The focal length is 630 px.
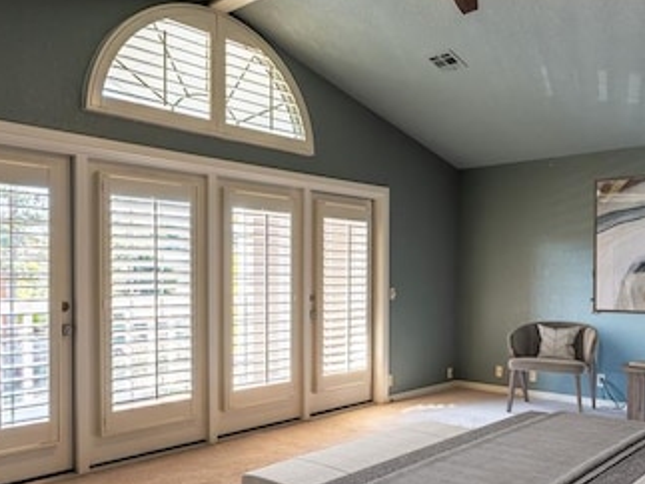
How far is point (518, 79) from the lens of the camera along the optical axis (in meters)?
4.94

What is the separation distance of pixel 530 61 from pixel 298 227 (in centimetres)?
228

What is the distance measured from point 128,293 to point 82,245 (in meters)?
0.43

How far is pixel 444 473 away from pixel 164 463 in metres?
2.74

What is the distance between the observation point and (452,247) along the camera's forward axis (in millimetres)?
6985

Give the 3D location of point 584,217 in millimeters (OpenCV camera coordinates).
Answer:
(2576, -252, 5909)

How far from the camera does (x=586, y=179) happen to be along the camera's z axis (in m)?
5.91

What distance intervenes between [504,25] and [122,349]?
11.1 ft

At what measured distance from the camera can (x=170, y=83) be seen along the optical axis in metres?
4.76

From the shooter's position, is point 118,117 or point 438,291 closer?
point 118,117

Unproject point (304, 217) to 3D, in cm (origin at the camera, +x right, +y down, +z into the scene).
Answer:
(-13, -20, 548)

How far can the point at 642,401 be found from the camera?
4521 millimetres

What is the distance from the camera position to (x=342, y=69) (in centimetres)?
552

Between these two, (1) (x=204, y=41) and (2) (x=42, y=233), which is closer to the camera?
(2) (x=42, y=233)

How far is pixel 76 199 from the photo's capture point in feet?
13.9

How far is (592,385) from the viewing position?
552 cm

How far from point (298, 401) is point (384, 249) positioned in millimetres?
1689

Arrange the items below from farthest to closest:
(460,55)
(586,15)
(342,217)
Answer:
(342,217), (460,55), (586,15)

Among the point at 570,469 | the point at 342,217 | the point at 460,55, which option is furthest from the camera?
the point at 342,217

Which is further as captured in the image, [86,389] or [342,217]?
[342,217]

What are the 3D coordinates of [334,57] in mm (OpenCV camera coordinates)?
(131, -1506, 5364)

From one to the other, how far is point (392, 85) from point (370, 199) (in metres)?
1.10

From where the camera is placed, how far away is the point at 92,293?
169 inches
